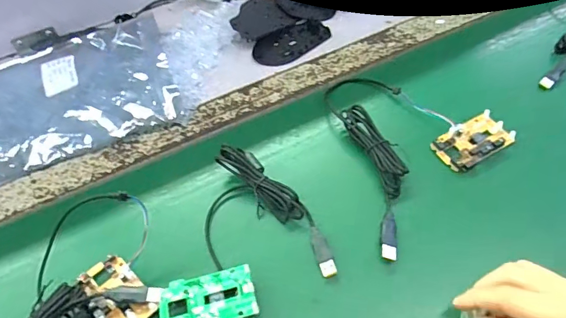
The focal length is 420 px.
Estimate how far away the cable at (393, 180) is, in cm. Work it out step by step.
Opposite edges: (331, 85), (395, 261)
Real size: about 19.2 cm
Size in the image = sqrt((395 - 331)^2 + (261 - 85)^2) = 187 px
Distance from the camera = focal length * real size / size in the image = 420 * 19.2 / 187 = 43.1 cm
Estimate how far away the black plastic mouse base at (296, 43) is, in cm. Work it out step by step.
Opposite edges: (253, 58), (329, 28)
Real size: about 11.1 cm
Size in the image = sqrt((329 - 253)^2 + (58 - 28)^2) = 82 px
Distance from the camera = focal length * real size / size in the image = 420 * 11.1 / 82 = 56.9 cm
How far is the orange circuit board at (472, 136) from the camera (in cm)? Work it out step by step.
Opposite edges: (439, 159), (503, 121)
Real size: about 7.7 cm
Size in the image = sqrt((503 - 439)^2 + (159 - 121)^2) = 74 px
Distance from the camera = focal length * real size / size in the image = 420 * 7.7 / 74 = 43.7 cm
